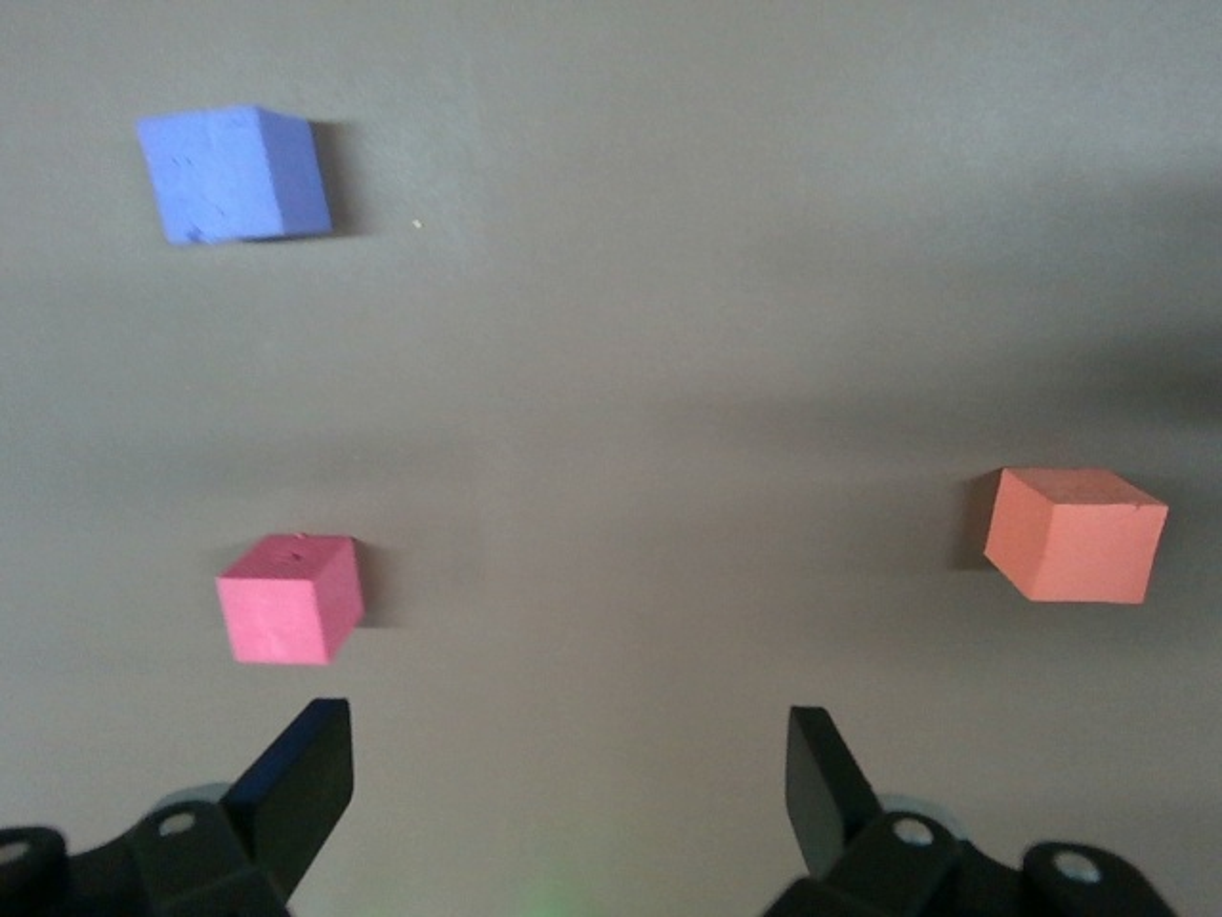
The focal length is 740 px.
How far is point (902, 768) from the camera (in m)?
0.526
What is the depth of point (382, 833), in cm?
57.6
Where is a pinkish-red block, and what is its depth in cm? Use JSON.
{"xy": [289, 598], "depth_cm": 43.9}
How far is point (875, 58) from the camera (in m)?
0.377
